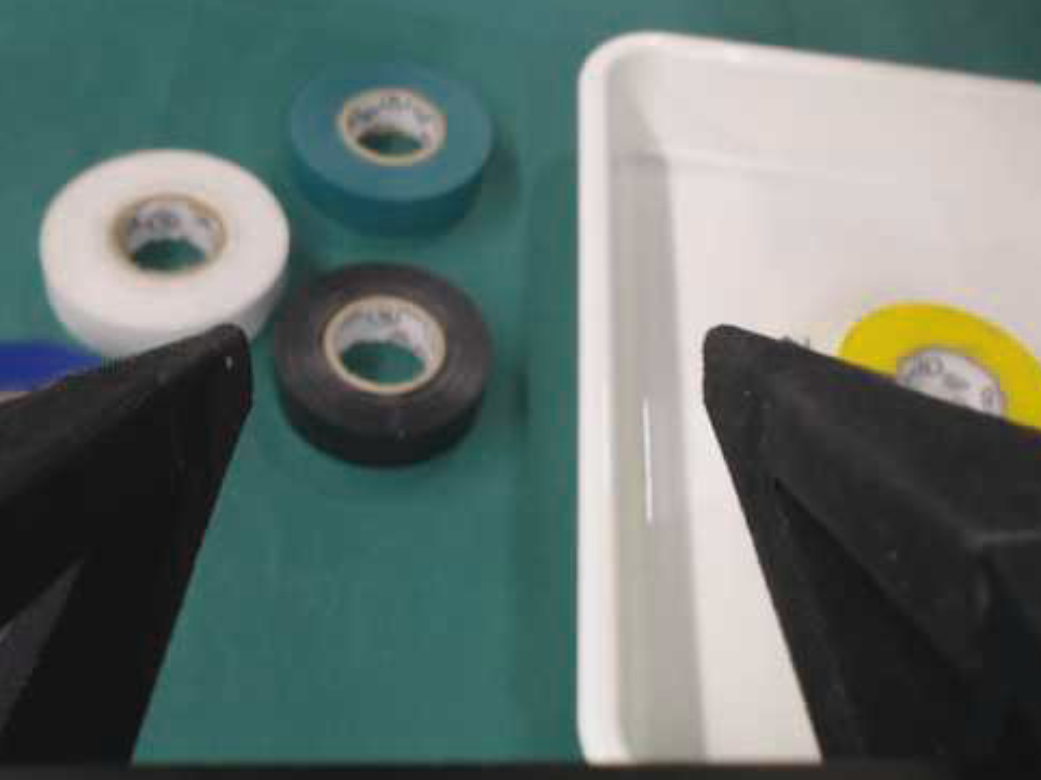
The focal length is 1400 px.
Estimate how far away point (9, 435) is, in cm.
11.0
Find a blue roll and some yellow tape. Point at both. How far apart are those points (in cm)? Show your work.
Blue roll: at (389, 137), depth ≈ 49.2 cm
Yellow tape: at (901, 342), depth ≈ 45.1 cm
Gap across the image ≈ 18.2 cm
Depth gap = 49.2 - 45.1 = 4.1 cm
Total distance = sqrt(gap across the image^2 + depth gap^2) = sqrt(18.2^2 + 4.1^2) = 18.7 cm
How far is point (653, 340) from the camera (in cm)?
46.3
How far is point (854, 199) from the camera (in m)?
0.522
